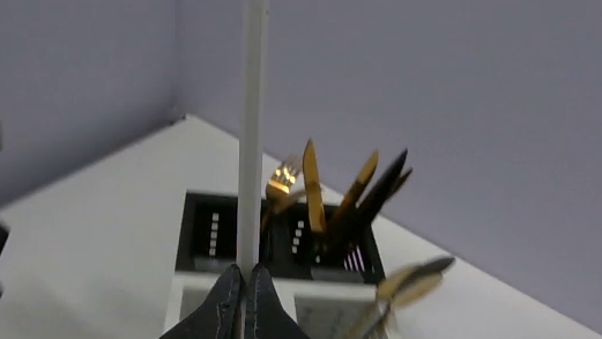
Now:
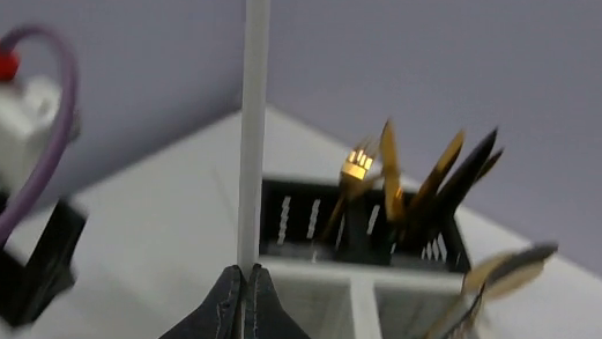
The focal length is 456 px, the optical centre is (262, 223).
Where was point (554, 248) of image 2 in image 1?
[451, 260]
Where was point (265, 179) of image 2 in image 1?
[192, 194]
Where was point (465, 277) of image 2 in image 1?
[377, 287]
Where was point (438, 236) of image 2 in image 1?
[356, 248]
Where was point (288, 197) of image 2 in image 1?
[216, 214]
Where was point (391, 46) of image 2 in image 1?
[316, 67]
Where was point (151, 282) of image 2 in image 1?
[81, 298]
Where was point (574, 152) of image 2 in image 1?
[478, 169]
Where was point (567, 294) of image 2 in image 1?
[475, 297]
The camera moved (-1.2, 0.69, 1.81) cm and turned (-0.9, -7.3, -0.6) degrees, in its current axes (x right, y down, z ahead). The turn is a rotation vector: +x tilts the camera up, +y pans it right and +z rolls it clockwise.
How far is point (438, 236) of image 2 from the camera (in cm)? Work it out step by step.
In image 1: (356, 248)
Lens distortion: small
Corrected for the turn = (356, 248) rotated by (0.9, 7.3, 0.6) degrees = (418, 243)
Parallax in x = 418 − 438 = -20 px
Pixels from centre = 418 − 262 = 156 px
Depth = (focal length × move right − pixels from centre × move ahead) ÷ parallax = (456 × (-1.2) − 156 × 1.81) ÷ (-20) = (-547.2 − 282.36) ÷ (-20) = -829.56 ÷ (-20) = 41.5 cm
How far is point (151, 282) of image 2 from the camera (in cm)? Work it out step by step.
In image 1: (81, 298)
Lens distortion: small
Corrected for the turn = (81, 298) rotated by (0.9, 7.3, 0.6) degrees = (145, 286)
Parallax in x = 145 − 151 = -6 px, too small to triangulate
Depth by eye ≈ 51.0 cm
